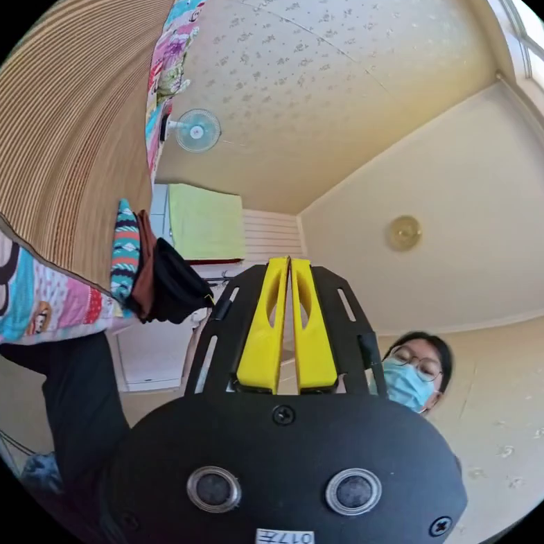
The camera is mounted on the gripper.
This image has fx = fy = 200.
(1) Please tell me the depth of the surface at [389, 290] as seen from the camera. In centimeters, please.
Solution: Maybe 223.8 cm.
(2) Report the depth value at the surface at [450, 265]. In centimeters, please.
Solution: 154.1 cm.
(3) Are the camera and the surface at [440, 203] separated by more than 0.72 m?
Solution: Yep.
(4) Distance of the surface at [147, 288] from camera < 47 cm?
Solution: Nope.
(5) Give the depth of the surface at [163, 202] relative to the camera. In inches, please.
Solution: The surface at [163, 202] sits about 87.2 in away.
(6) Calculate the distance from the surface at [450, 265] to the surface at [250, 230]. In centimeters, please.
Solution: Straight line: 285.3 cm.
